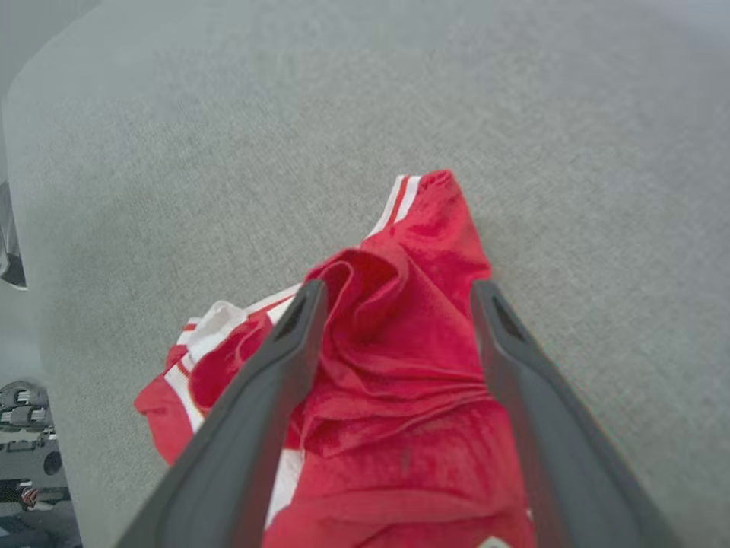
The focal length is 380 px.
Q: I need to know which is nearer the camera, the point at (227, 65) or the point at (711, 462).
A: The point at (711, 462).
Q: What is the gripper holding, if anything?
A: The gripper is open and isn't holding anything.
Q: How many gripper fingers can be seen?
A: Two
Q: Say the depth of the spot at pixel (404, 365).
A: Approx. 13.0 cm.
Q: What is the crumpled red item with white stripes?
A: A piece of clothing
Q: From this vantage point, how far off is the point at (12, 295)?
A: Approx. 74.6 cm.
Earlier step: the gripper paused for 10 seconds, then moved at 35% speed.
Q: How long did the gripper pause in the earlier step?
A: 10 seconds
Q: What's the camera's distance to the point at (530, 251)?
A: Approx. 17.8 cm.
